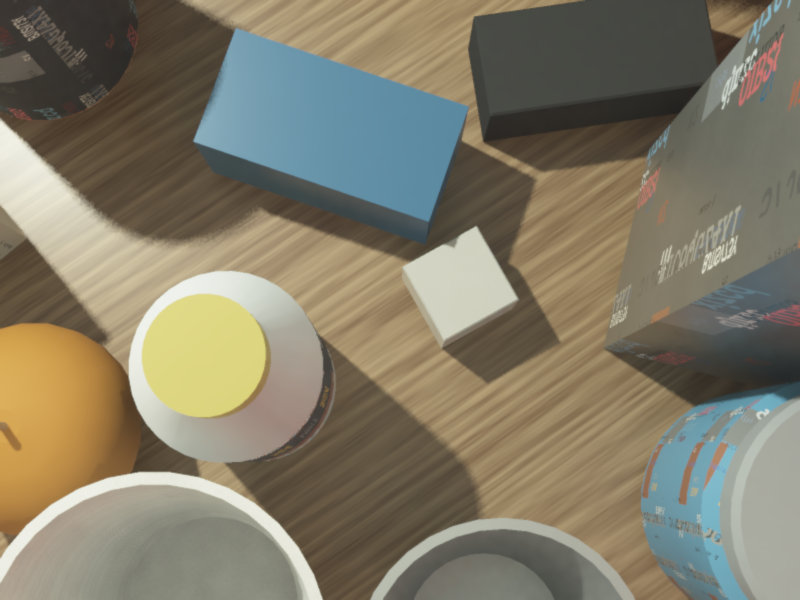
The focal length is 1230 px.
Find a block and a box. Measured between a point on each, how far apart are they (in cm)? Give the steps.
Block: at (331, 135), depth ≈ 38.6 cm
Box: at (588, 64), depth ≈ 39.7 cm
Difference across the image ≈ 8.6 cm
Depth difference = 39.7 - 38.6 = 1.1 cm
Total distance = √(difference across the image² + depth difference²) = √(8.6² + 1.1²) = 8.7 cm
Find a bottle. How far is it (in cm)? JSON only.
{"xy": [231, 370], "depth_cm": 29.6}
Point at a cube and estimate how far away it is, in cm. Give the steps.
Pixel: (459, 287)
Edge pixels: (419, 309), (498, 265)
Size in the image = √((498 - 419)² + (309 - 265)²) = 90 px
Physical size ≈ 2.9 cm
Distance = focal length × physical size / size in the image = 1230 × 2.9 / 90 = 39.6 cm
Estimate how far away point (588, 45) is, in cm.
39.8
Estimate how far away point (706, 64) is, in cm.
39.7
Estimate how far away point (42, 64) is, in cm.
37.5
